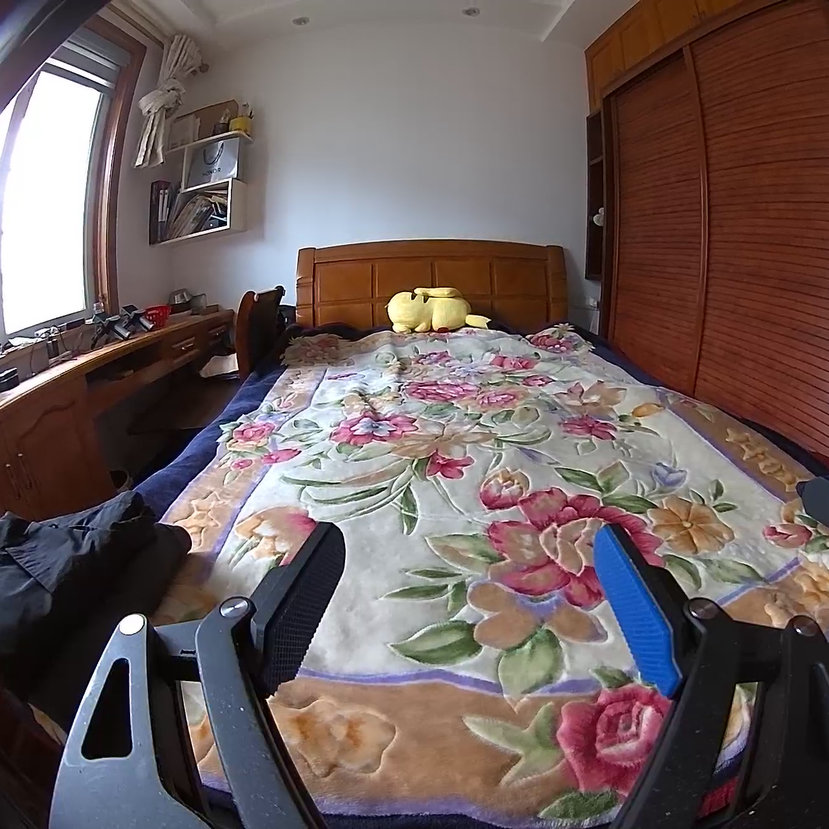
What's the biggest dimension of the yellow plush toy? I need it in meters. -> approximately 0.36 meters
